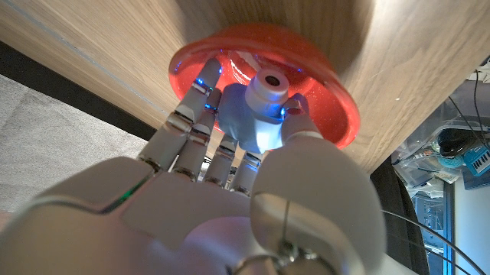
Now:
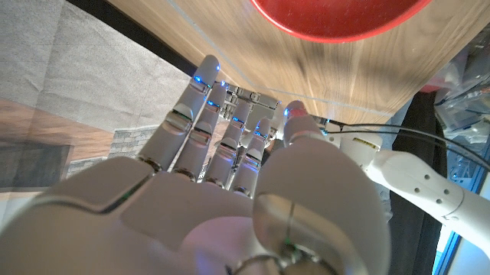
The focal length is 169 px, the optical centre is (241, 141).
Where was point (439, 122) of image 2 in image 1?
[400, 179]
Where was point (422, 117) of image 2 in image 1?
[385, 175]
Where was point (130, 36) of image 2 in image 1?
[99, 115]
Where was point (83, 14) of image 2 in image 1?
[47, 100]
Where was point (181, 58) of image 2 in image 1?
[153, 131]
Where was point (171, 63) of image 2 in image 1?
[141, 138]
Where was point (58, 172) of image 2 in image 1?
out of view
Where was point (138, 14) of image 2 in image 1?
[109, 98]
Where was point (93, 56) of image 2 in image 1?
[50, 137]
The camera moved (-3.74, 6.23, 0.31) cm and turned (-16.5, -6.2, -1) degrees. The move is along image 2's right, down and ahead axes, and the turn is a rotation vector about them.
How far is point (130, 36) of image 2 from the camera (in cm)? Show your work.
Match in image 1: (99, 115)
Lens distortion: small, but non-square pixels can throw off triangulation
Depth ≈ 50.3 cm
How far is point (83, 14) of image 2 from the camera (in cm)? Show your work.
Match in image 1: (47, 100)
Lens distortion: small, but non-square pixels can throw off triangulation
Depth ≈ 40.1 cm
